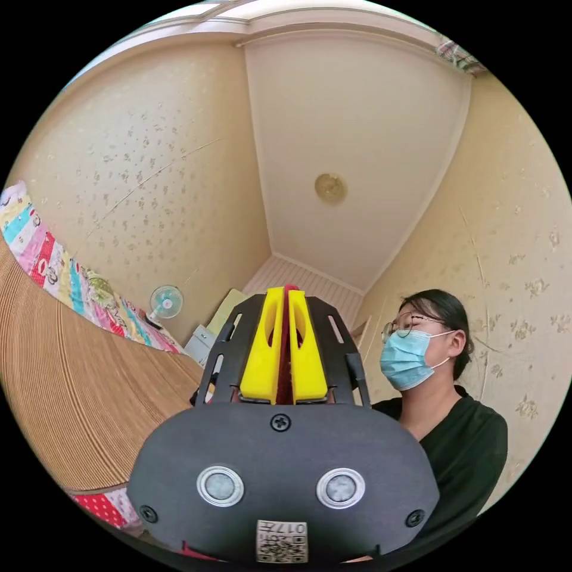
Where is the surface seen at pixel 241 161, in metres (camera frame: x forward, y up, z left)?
(2.026, 1.959, 0.711)

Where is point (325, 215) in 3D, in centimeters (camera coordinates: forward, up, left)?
(250.9, 123.1, -58.5)

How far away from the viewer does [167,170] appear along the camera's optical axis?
1288 mm

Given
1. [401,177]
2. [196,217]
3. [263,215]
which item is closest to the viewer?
[401,177]

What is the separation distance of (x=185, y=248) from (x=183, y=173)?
1.031 meters

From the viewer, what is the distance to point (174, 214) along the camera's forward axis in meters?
1.689

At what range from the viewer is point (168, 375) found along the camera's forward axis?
3.521 feet

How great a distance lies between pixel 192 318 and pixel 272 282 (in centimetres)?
196.6

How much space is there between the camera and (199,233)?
2188mm

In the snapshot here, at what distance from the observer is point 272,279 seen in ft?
13.156

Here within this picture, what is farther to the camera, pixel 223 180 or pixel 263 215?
pixel 263 215

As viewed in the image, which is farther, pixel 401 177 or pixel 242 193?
pixel 242 193

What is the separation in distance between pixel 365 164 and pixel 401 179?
463 mm

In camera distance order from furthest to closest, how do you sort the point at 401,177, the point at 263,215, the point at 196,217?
the point at 263,215 > the point at 196,217 > the point at 401,177

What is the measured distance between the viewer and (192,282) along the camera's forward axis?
2.501 metres

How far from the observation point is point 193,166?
1.527 metres

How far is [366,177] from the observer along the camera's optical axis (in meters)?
1.665

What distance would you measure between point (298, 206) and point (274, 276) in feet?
6.072

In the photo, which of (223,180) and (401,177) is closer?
(401,177)

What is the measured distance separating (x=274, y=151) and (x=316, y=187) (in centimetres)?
83.9

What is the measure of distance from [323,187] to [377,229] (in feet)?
3.289

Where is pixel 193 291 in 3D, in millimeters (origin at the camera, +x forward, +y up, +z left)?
(2593, 4, 1624)

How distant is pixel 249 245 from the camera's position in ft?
10.823
